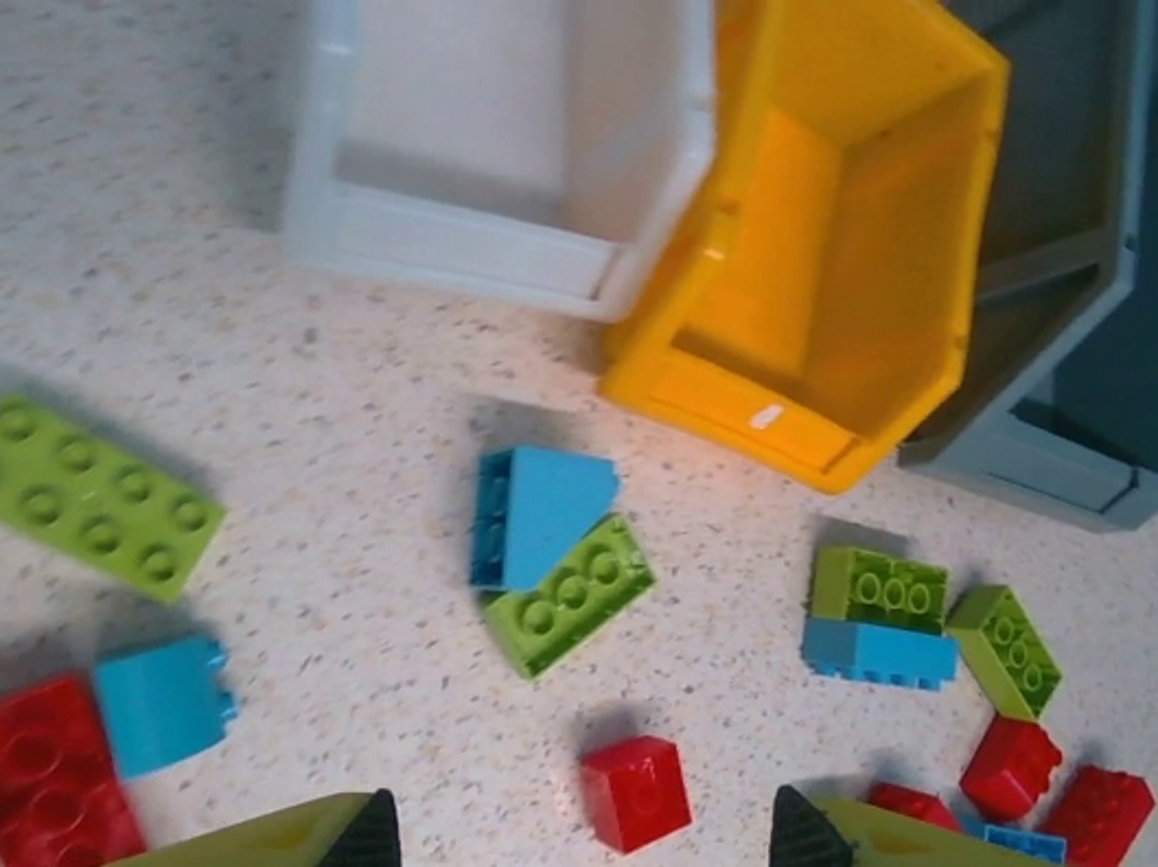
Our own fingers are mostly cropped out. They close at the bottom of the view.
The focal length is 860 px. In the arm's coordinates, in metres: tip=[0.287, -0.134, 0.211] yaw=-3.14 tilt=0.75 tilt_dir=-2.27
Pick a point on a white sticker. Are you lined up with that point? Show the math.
White sticker: pixel (762, 414)
Going straight down, the gripper lands at: (260, 671)
Offset right in the image ≈ 0.167 m
Offset up in the image ≈ 0.091 m
Image right, in the arm's axes = (cos(yaw), sin(yaw)) = (cos(-3.14), sin(-3.14)) = (-1.000, -0.002)
Image up, in the arm's axes = (-sin(yaw), cos(yaw)) = (0.002, -1.000)
Move = offset right · image right + offset up · image up = 0.167 · (-1.000, -0.002) + 0.091 · (0.002, -1.000) = (-0.167, -0.091) m
New position = tip + move = (0.287, -0.134) + (-0.167, -0.091) = (0.120, -0.225) m
Distance to move = √((-0.167)² + (-0.091)²) = 0.190 m
Lined up (within 0.02 m)? 0.190 ≥ 0.02, so no
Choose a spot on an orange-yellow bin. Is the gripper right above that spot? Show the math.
Orange-yellow bin: pixel (690, 362)
Going straight down, the gripper lands at: (260, 671)
Offset right in the image ≈ 0.130 m
Offset up in the image ≈ 0.105 m
Image right, in the arm's axes = (cos(yaw), sin(yaw)) = (cos(-3.14), sin(-3.14)) = (-1.000, -0.002)
Image up, in the arm's axes = (-sin(yaw), cos(yaw)) = (0.002, -1.000)
Move = offset right · image right + offset up · image up = 0.130 · (-1.000, -0.002) + 0.105 · (0.002, -1.000) = (-0.130, -0.105) m
New position = tip + move = (0.287, -0.134) + (-0.130, -0.105) = (0.157, -0.239) m
Distance to move = √((-0.130)² + (-0.105)²) = 0.167 m
Lined up (within 0.02 m)? 0.167 ≥ 0.02, so no
